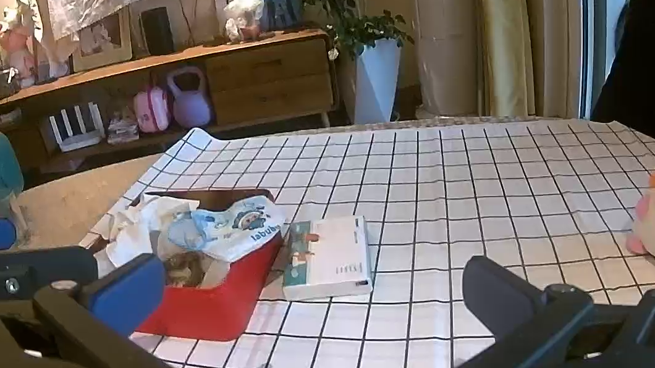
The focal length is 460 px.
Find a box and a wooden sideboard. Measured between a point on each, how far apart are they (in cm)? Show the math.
Box: at (330, 264), depth ≈ 44.5 cm
Wooden sideboard: at (275, 77), depth ≈ 187.6 cm
Offset across the image ≈ 45.7 cm
Depth offset = 187.6 - 44.5 = 143.1 cm
Total distance = √(offset across the image² + depth offset²) = √(45.7² + 143.1²) = 150.2 cm
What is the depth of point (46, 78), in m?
1.987
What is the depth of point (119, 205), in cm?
65.3
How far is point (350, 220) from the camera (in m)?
0.511
